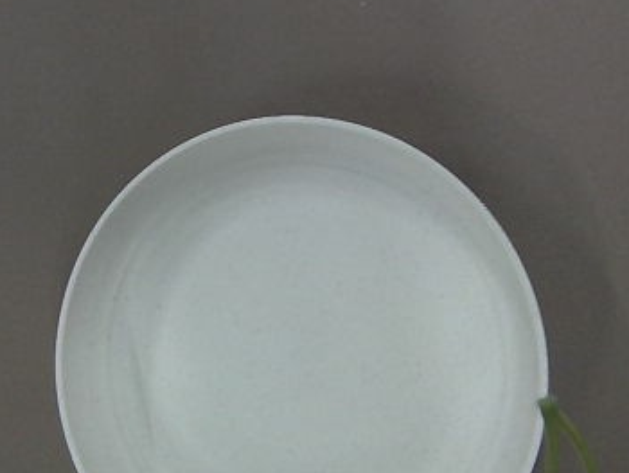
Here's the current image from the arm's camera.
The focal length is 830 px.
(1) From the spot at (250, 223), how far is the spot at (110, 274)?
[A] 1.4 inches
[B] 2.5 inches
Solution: [B]
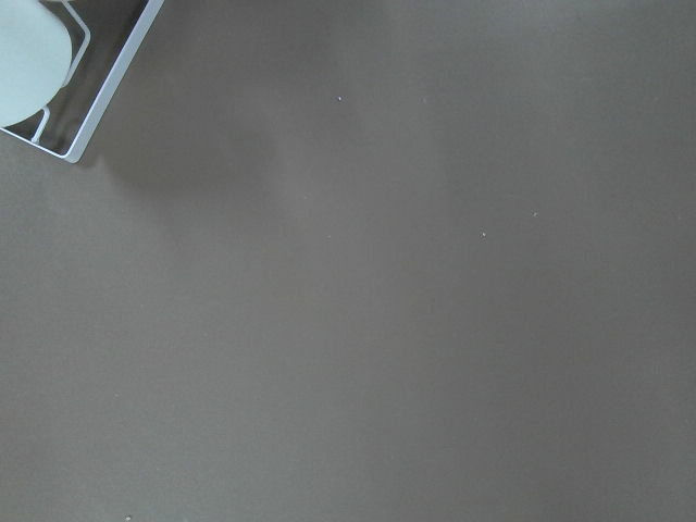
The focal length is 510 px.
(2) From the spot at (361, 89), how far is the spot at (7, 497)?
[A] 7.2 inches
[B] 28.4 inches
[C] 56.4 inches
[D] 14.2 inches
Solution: [D]
